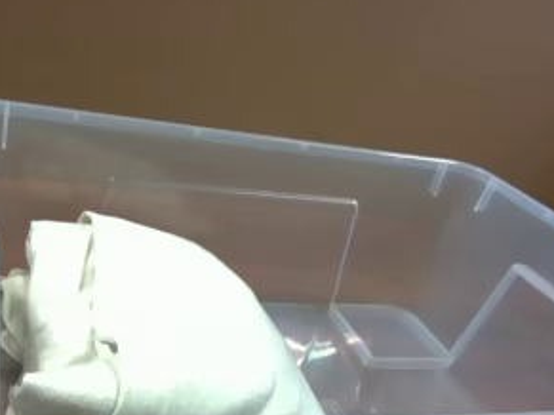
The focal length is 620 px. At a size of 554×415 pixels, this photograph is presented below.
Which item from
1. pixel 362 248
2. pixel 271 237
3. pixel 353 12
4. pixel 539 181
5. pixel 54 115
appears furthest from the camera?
pixel 539 181

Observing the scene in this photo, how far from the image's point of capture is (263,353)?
11.70 inches

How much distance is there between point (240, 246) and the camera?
453 mm

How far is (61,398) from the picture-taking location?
0.213 metres

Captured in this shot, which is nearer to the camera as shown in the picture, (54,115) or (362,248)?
(54,115)

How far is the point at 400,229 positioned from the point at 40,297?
293 millimetres

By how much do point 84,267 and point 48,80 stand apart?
27.5cm

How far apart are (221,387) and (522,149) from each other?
612mm

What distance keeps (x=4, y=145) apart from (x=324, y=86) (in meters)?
0.363

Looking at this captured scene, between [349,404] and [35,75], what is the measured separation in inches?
15.01

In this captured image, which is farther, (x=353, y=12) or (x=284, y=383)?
(x=353, y=12)

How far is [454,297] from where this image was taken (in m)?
0.504

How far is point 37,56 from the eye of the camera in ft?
1.726

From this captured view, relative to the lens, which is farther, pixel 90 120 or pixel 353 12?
pixel 353 12

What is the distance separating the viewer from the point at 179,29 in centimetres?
56.1

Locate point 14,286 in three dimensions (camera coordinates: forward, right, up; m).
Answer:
(0.312, -0.141, -0.042)

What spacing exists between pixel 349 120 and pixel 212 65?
6.43 inches

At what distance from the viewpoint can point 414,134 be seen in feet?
2.319

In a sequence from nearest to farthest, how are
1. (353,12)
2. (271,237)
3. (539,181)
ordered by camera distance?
(271,237) → (353,12) → (539,181)

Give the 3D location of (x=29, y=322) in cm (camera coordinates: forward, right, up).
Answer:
(29.3, -12.4, -5.8)

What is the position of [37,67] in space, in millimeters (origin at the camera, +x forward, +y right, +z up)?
(531, -212, 124)

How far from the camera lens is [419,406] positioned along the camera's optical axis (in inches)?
16.97

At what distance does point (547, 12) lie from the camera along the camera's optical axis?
2.254 feet
